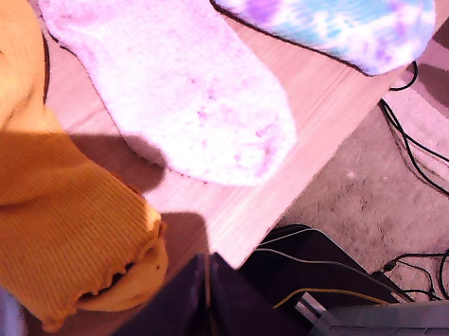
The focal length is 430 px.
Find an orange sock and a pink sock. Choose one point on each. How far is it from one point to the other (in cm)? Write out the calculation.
Orange sock: pixel (1, 183), depth: about 19.5 cm
Pink sock: pixel (180, 83), depth: about 24.3 cm
Difference in the image plane: about 9.7 cm
Depth difference = 24.3 - 19.5 = 4.8 cm
Straight-line distance = sqrt(difference in the image plane^2 + depth difference^2) = sqrt(9.7^2 + 4.8^2) = 10.8 cm
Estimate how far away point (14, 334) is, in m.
0.187
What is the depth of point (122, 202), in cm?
19.4
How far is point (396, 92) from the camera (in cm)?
114.8
